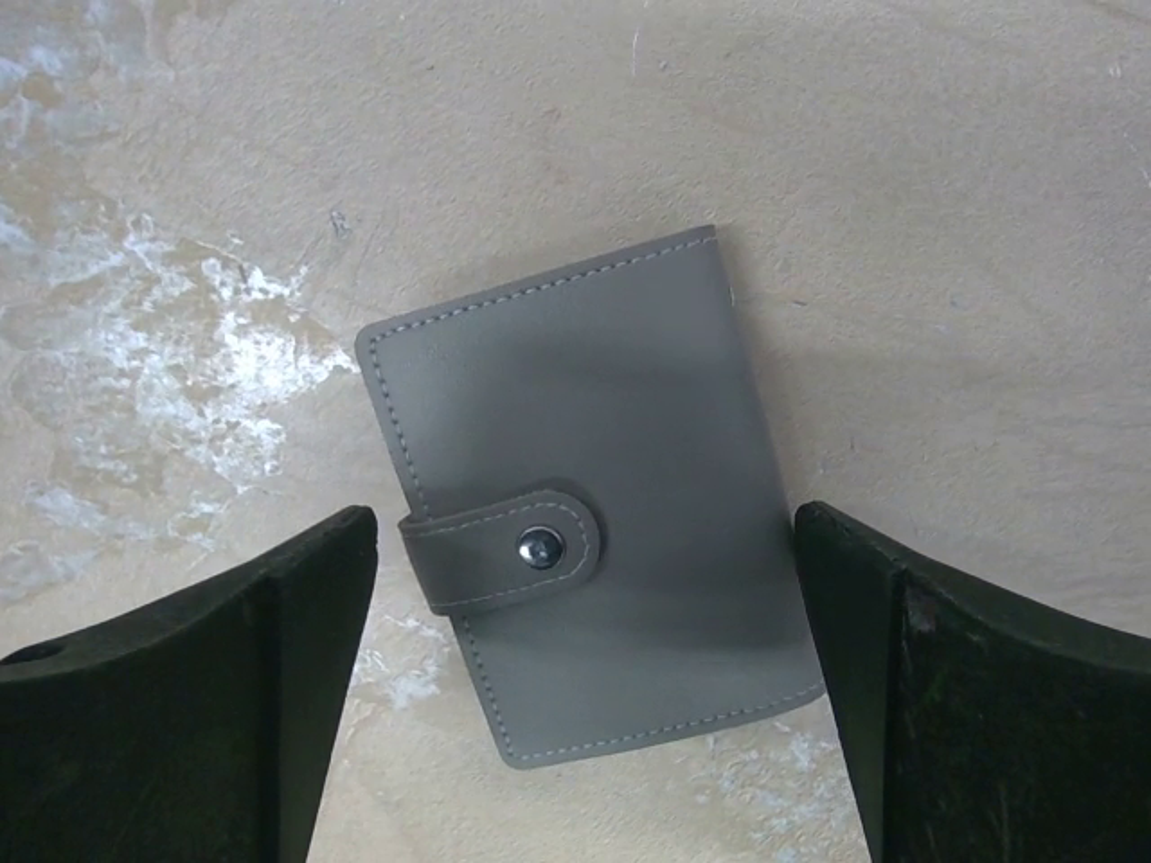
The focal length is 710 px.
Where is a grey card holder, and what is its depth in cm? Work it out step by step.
Position in the image: (597, 529)
Edges: (531, 280), (652, 742)
Size in the image = √((652 − 531)² + (742 − 280)²) = 478 px
Physical size ≈ 10.3 cm
Distance = focal length × physical size / size in the image = 710 × 10.3 / 478 = 15.3 cm
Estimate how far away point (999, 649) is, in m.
0.07
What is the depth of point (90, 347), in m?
0.17
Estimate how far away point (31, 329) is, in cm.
16.5
